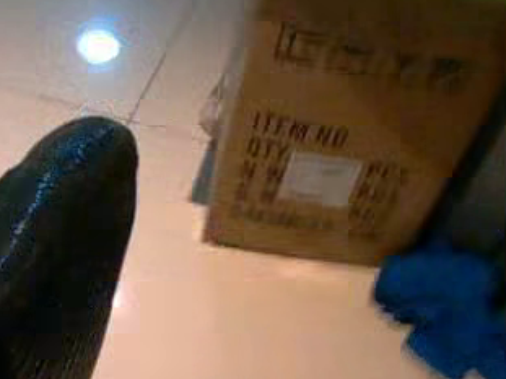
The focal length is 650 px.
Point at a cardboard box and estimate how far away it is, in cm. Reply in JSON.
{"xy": [366, 78], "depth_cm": 78.7}
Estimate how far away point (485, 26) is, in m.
0.75
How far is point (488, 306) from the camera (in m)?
0.95
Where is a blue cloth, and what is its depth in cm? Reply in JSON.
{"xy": [438, 287], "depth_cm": 93.6}
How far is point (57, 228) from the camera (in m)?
0.07
